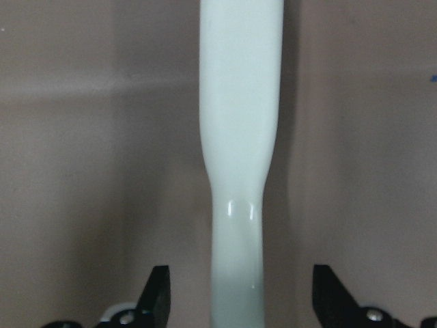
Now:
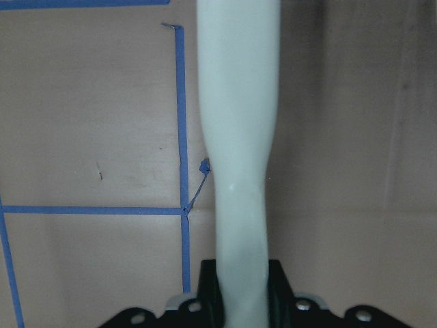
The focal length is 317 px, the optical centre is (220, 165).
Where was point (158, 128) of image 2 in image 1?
out of view
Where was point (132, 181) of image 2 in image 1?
out of view
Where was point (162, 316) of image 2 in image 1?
on the gripper
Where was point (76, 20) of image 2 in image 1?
out of view
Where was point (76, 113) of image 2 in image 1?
out of view
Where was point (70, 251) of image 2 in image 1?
out of view
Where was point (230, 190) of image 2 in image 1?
moved
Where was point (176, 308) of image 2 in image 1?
on the gripper
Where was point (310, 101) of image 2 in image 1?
out of view
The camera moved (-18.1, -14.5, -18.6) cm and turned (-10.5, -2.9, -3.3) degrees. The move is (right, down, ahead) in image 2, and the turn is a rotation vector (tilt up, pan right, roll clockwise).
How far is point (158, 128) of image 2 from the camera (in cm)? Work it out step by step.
Same point in image 1: out of view, so can't triangulate
Depth ≈ 36.9 cm
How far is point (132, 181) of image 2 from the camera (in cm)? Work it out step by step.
Same point in image 1: out of view, so can't triangulate
Depth ≈ 38.6 cm
